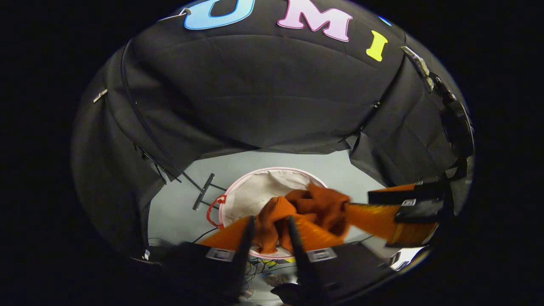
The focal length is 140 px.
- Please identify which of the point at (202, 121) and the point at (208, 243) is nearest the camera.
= point at (208, 243)
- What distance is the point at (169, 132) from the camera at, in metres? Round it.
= 0.63
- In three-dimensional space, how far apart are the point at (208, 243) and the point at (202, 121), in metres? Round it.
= 0.71
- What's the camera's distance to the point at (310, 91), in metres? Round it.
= 0.63
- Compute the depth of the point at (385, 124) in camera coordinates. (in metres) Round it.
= 0.81
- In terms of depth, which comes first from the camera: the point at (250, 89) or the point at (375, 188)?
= point at (250, 89)
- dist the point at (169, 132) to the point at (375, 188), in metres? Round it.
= 1.72
